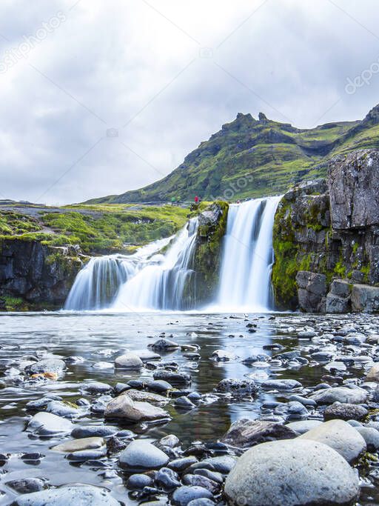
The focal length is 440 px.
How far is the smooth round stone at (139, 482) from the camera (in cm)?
421.1
